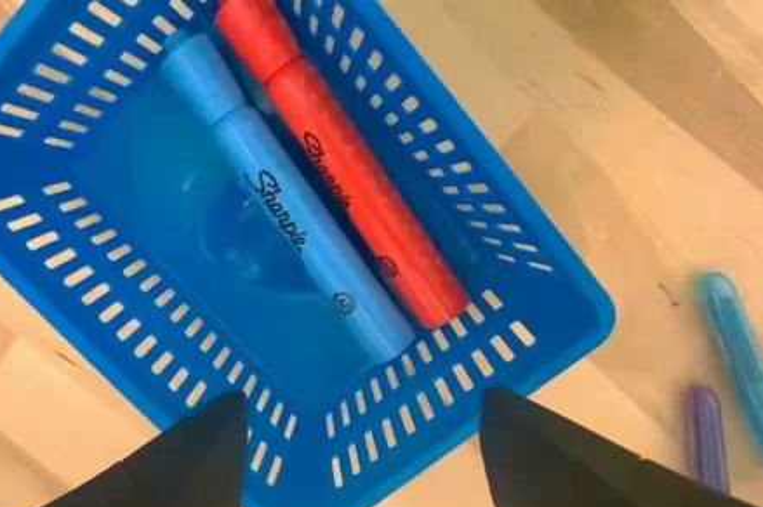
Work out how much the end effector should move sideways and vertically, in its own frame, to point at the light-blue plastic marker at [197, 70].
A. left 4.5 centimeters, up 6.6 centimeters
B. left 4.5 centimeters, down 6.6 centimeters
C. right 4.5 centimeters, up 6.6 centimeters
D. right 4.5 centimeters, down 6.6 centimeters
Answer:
A
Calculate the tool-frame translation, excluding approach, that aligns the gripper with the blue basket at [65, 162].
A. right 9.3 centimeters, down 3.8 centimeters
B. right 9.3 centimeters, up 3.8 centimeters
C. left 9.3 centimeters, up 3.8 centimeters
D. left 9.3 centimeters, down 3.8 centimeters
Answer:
C
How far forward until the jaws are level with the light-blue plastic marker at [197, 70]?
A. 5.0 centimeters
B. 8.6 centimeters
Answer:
B
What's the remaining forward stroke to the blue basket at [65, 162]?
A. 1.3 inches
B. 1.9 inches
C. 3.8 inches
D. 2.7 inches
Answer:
C
